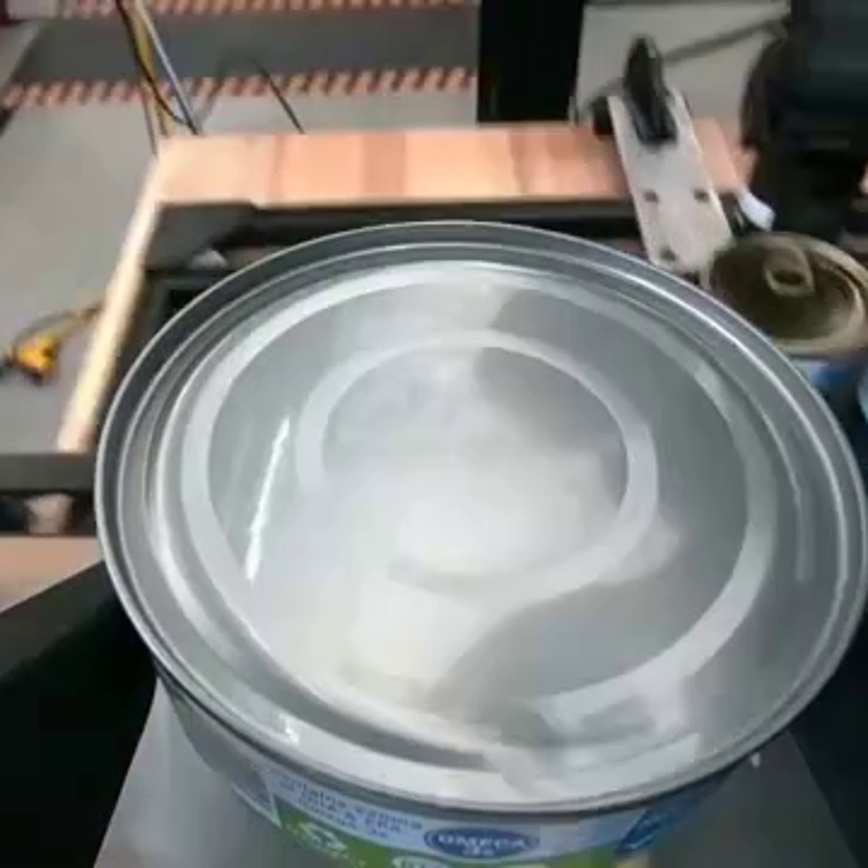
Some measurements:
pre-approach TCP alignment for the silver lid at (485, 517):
Right by 0.000 m, up by 0.018 m.
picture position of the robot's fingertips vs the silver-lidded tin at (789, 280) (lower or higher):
Lower.
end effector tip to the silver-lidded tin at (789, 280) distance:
0.356 m.
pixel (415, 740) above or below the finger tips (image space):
Below.
